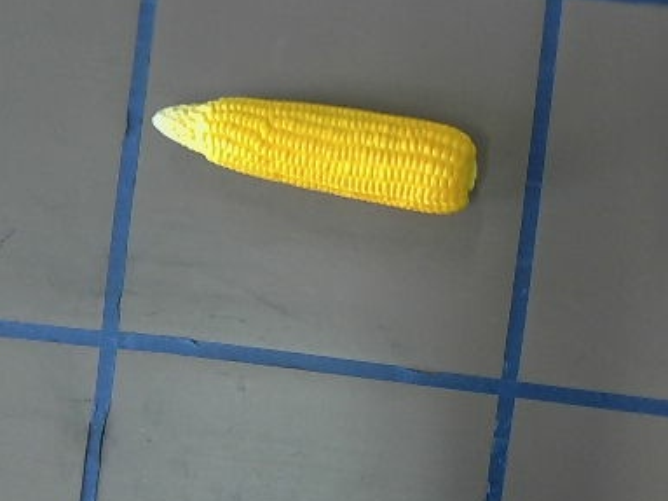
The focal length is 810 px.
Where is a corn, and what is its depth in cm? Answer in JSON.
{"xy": [379, 157], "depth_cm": 43.4}
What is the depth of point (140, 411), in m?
0.48
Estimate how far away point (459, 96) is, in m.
0.48
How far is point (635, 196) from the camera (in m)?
0.48
